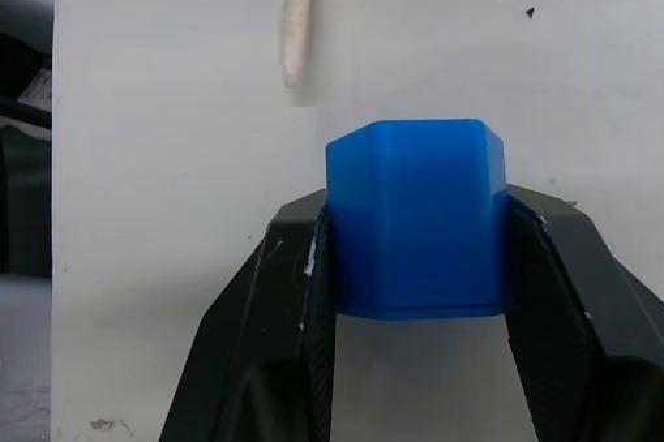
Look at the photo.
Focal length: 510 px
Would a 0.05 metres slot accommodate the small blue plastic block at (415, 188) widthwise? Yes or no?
yes
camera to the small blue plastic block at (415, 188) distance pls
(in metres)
0.078
